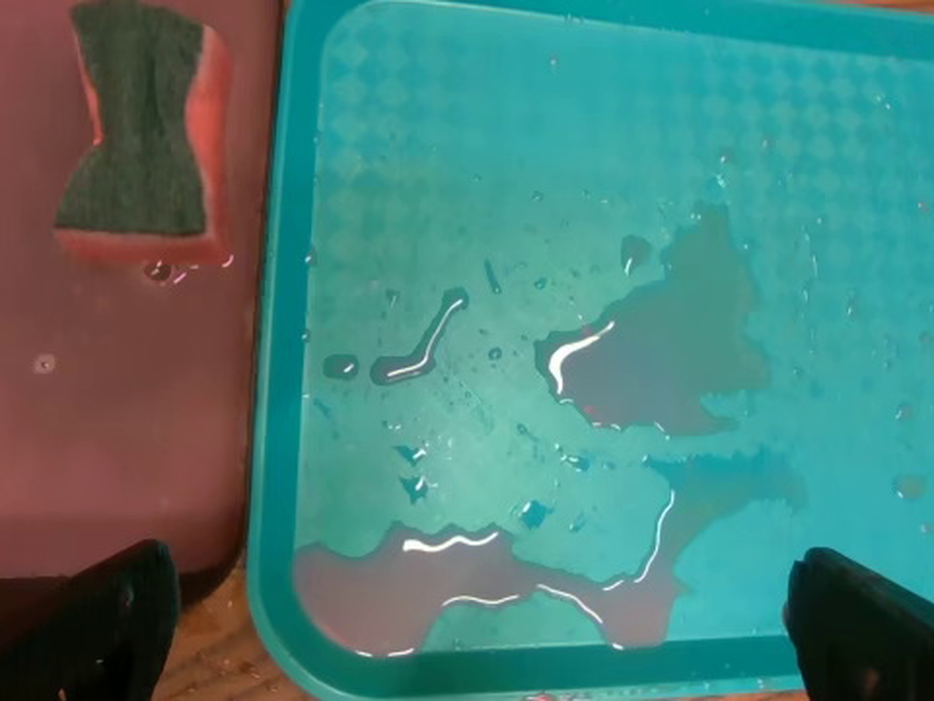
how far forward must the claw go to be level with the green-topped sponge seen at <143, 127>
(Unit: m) around 0.16 m
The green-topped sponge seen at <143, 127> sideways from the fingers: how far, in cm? 12 cm left
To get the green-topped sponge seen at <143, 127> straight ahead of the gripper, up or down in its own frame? up
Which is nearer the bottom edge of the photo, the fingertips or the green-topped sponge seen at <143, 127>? the fingertips
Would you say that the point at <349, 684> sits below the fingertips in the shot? yes
